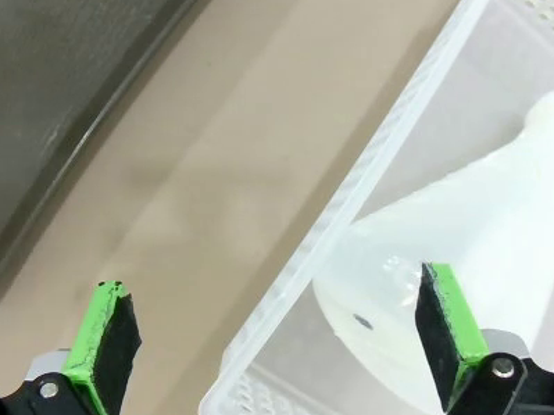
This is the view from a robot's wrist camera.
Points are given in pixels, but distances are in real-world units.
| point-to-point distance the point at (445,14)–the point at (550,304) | 189 mm. |
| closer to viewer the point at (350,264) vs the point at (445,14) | The point at (350,264). |
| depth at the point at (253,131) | 254 mm. |
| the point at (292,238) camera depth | 256 mm. |
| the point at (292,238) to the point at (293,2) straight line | 126 mm. |
